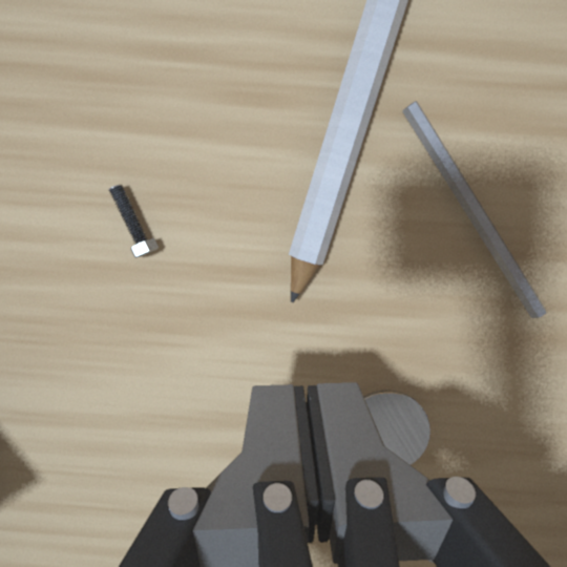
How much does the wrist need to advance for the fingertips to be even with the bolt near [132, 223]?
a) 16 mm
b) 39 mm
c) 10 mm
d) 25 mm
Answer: b)
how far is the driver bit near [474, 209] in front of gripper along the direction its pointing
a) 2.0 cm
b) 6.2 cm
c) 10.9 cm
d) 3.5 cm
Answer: d)
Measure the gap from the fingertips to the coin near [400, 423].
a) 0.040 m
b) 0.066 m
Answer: a)
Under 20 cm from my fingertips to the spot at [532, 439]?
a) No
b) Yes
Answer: b)
